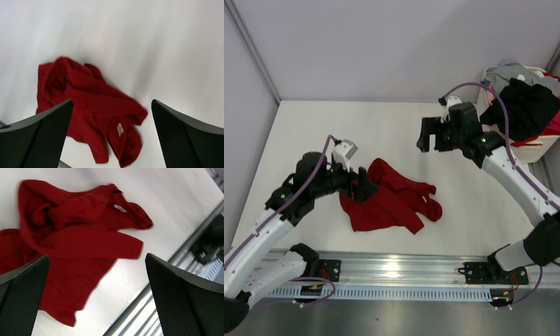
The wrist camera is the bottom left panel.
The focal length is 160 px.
Along the direction of approach, how far does the red t-shirt at (76, 240) lie ahead of the tips? Answer in inches. Roughly is fine. Answer in JSON. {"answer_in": 5}
In order to align with the red t-shirt at (76, 240), should the arm translate left or right? Answer in JSON. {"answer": "left"}
